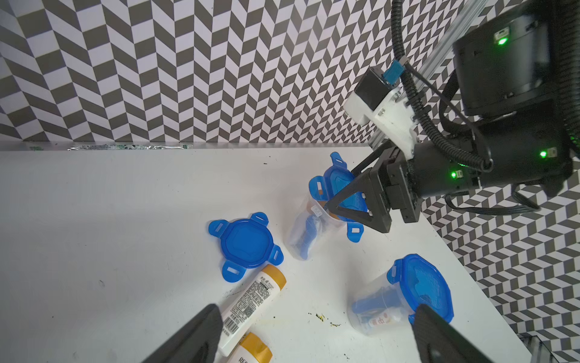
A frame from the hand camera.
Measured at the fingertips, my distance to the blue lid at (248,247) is 27 cm.
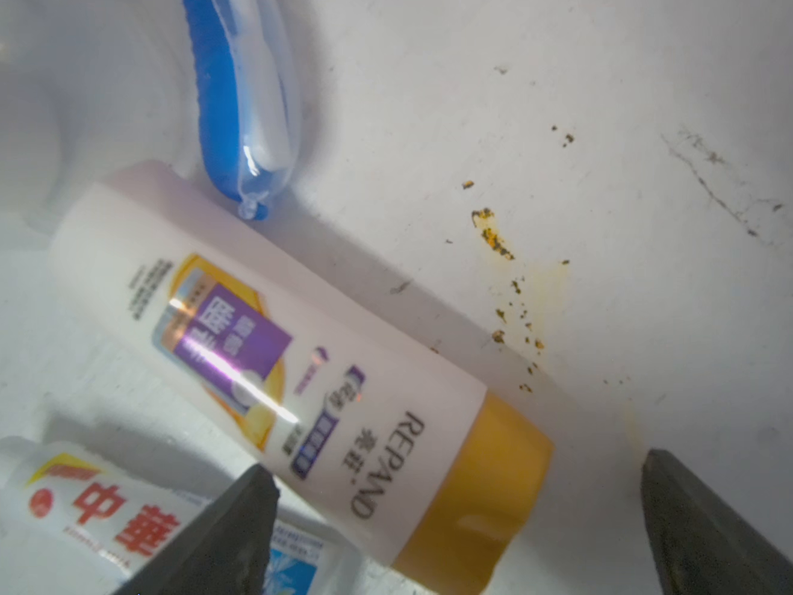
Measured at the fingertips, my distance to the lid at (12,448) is 12 cm.
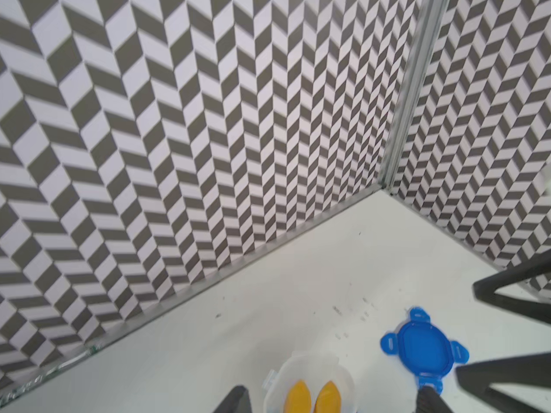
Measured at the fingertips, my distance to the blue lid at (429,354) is 39 cm.
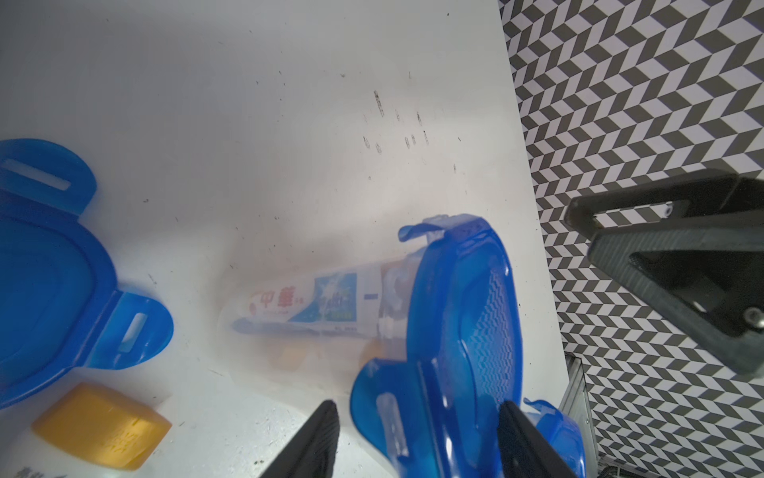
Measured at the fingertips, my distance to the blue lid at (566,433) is 11 cm.
